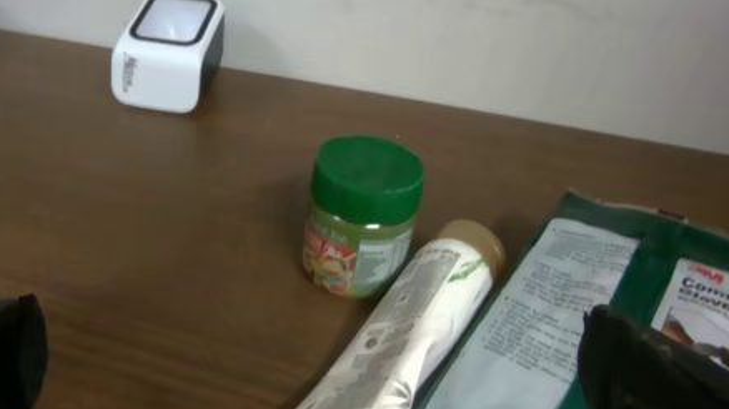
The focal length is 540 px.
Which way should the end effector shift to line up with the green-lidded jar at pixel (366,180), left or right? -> right
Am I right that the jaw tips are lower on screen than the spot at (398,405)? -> no
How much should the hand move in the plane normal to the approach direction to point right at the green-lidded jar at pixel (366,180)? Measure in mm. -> 38mm to the right, 79mm down
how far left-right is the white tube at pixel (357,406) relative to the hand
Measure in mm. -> 25mm to the right
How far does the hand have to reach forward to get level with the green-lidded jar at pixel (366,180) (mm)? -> 197mm
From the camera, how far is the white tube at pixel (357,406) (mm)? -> 236mm
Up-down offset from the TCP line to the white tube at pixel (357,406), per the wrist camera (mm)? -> 135mm down
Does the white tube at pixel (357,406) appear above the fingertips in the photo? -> no
